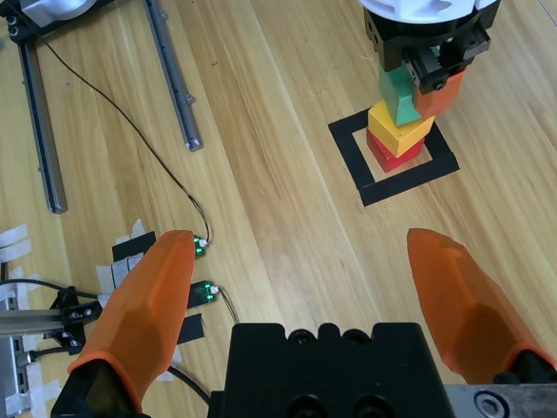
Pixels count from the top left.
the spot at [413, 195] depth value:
14.7 in
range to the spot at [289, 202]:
15.8 in
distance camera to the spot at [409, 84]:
10.3 in
